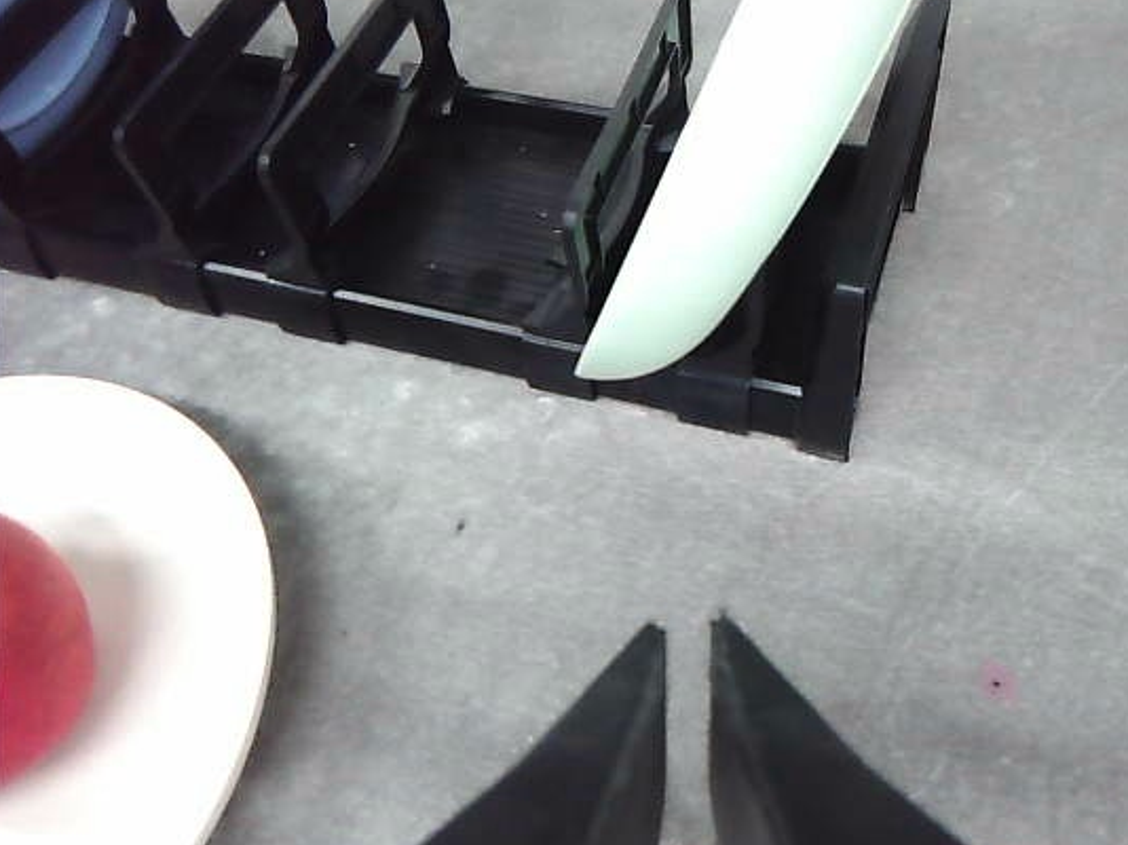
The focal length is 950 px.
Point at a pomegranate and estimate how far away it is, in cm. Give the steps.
Location: (34, 647)
Opposite edges: (44, 541), (44, 761)
Size in pixels = 761 - 541 = 220 px
Actual size ~ 5.6 cm
Depth = focal length * actual size / size in pixels = 950 * 5.6 / 220 = 24.2 cm
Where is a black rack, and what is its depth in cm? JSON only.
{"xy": [478, 220], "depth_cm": 34.8}
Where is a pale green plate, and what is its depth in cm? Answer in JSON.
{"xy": [761, 134], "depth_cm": 17.0}
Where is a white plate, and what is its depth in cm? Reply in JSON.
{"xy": [174, 596], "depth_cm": 28.3}
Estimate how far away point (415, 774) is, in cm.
25.2
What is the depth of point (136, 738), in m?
0.26
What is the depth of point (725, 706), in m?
0.10
